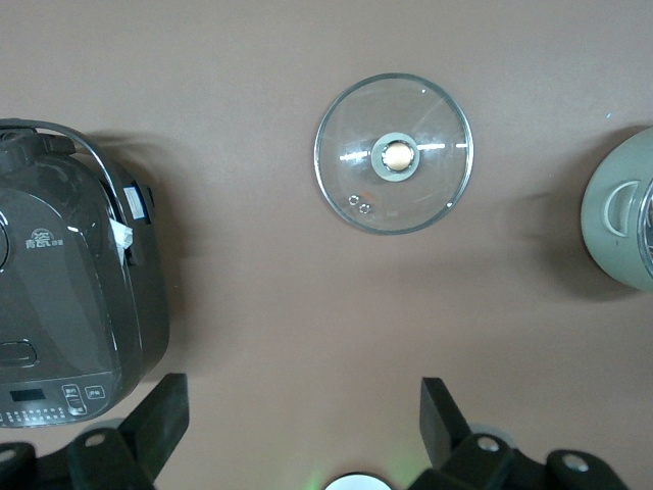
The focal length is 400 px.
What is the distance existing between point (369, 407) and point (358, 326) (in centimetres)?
15.2

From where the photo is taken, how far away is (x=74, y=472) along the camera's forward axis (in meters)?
0.092

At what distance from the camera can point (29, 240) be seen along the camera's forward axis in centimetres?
43.2

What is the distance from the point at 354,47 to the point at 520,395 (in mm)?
632

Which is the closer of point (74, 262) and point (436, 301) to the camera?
point (74, 262)

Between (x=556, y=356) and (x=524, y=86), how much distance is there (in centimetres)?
44.3

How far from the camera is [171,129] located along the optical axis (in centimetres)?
60.4

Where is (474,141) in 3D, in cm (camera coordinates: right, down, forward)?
(22.2, -16.5, 60.2)

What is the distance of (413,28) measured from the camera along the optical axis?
22.54 inches

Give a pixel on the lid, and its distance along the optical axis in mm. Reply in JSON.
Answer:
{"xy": [393, 153], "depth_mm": 571}

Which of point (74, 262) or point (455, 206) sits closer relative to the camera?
point (74, 262)

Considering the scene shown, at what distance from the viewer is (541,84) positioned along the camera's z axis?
1.916 ft

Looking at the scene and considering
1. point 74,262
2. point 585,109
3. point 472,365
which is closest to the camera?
point 74,262

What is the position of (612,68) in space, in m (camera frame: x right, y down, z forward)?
(0.418, -0.266, 0.579)

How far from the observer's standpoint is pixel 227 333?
66.6 centimetres

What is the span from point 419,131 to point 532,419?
0.532 m

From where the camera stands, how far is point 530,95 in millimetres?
587

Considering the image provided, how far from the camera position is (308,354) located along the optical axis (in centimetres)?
67.1
